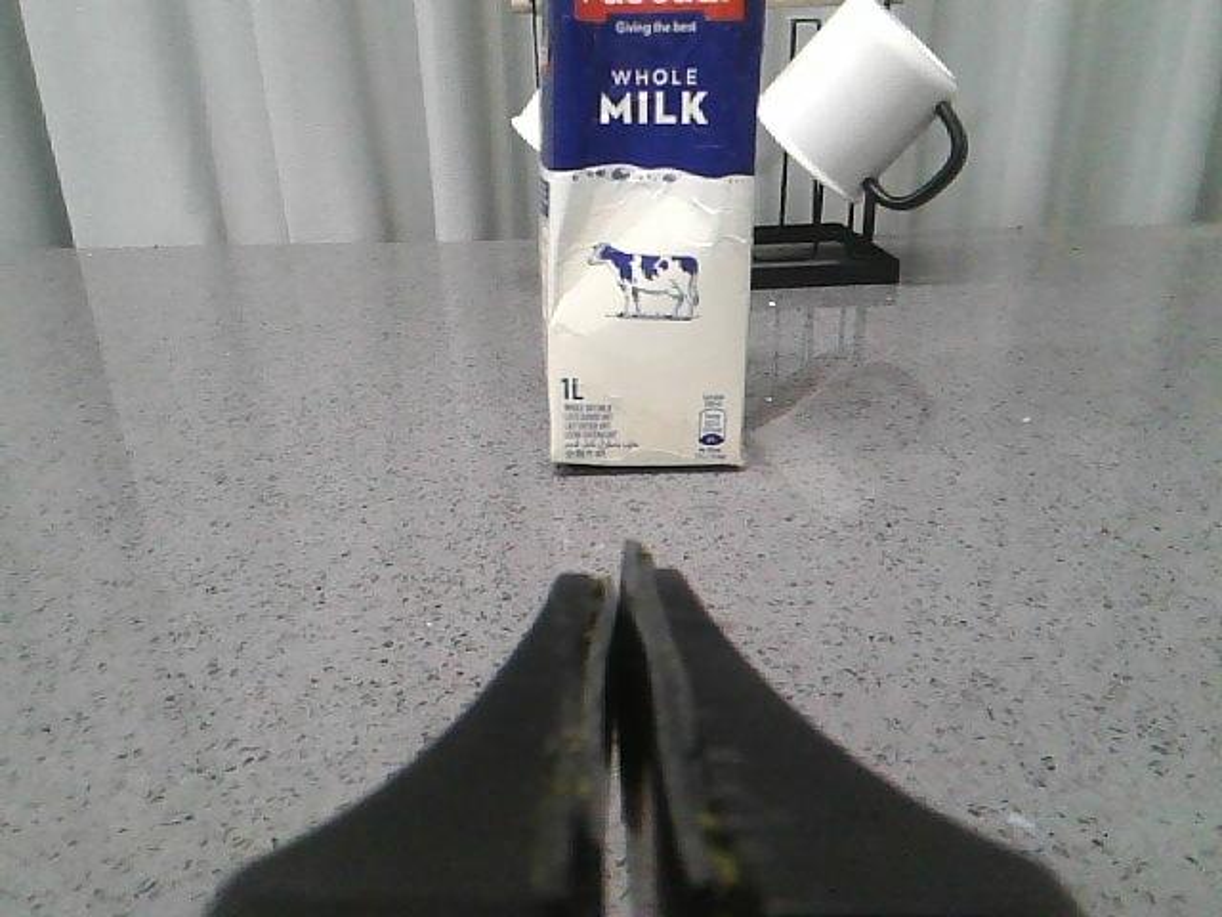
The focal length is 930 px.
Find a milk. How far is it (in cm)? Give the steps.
Position in the image: (652, 85)
Opposite edges: (541, 231), (751, 233)
Apparent size = sqrt((751 - 541)**2 + (233 - 231)**2) = 210 px
Actual size ~ 7.2 cm
Depth = focal length * actual size / apparent size = 930 * 7.2 / 210 = 31.9 cm
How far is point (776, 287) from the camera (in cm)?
59.9
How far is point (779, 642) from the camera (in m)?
0.26
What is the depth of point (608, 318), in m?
0.33
